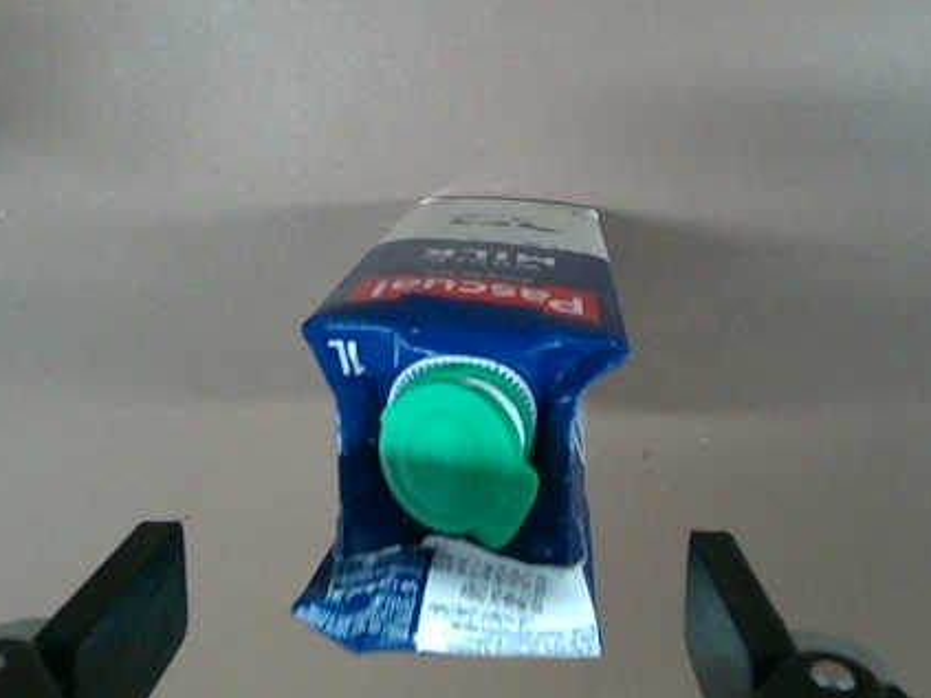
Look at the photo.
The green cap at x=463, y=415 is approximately 0.03 metres in width.
